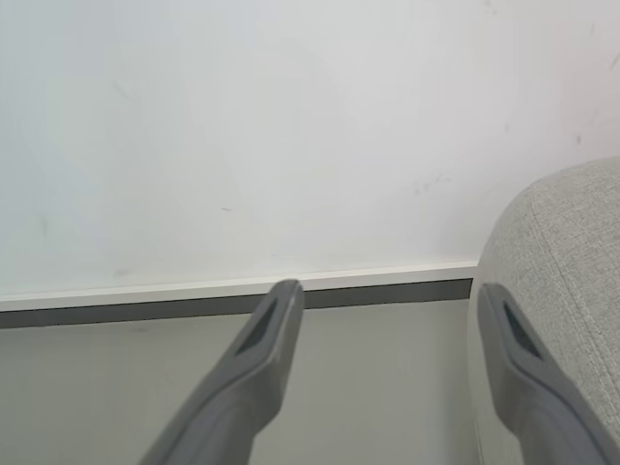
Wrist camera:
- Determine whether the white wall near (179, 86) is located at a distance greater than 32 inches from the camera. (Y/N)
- N
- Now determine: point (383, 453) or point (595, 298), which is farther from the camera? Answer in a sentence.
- That would be point (383, 453).
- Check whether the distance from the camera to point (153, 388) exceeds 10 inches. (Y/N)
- Y
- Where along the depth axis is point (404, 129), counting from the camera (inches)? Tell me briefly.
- About 22.0 inches.
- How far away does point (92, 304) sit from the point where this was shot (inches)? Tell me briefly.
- Around 31.3 inches.
